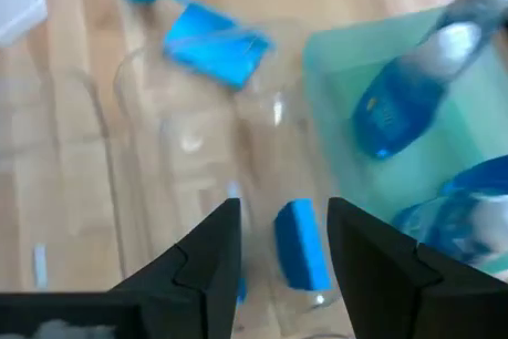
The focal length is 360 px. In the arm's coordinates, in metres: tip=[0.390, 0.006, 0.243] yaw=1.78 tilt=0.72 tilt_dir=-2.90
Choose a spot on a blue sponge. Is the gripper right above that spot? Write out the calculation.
Blue sponge: pixel (300, 256)
Going straight down, the gripper lands at: (276, 267)
Gap right in the picture ≈ 0.015 m
Gap up in the picture ≈ 0.002 m
Picture right, in the arm's axes = (cos(yaw), sin(yaw)) = (cos(1.78), sin(1.78)) = (-0.208, 0.978)
Picture up, in the arm's axes = (-sin(yaw), cos(yaw)) = (-0.978, -0.208)
Move = gap right · picture right + gap up · picture up = 0.015 · (-0.208, 0.978) + 0.002 · (-0.978, -0.208) = (-0.005, 0.014) m
New position = tip + move = (0.390, 0.006) + (-0.005, 0.014) = (0.385, 0.020) m
Length of the move = √((-0.005)² + 0.014²) = 0.015 m
Lined up (within 0.02 m)? 0.015 < 0.02, so yes
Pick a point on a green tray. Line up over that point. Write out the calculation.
Green tray: pixel (485, 129)
Going straight down, the gripper lands at: (276, 267)
Gap right in the picture ≈ 0.233 m
Gap up in the picture ≈ 0.147 m
Picture right, in the arm's axes = (cos(yaw), sin(yaw)) = (cos(1.78), sin(1.78)) = (-0.208, 0.978)
Picture up, in the arm's axes = (-sin(yaw), cos(yaw)) = (-0.978, -0.208)
Move = gap right · picture right + gap up · picture up = 0.233 · (-0.208, 0.978) + 0.147 · (-0.978, -0.208) = (-0.192, 0.197) m
New position = tip + move = (0.390, 0.006) + (-0.192, 0.197) = (0.198, 0.203) m
Length of the move = √((-0.192)² + 0.197²) = 0.275 m
Lined up before the move (within 0.02 m)? 0.275 ≥ 0.02, so no
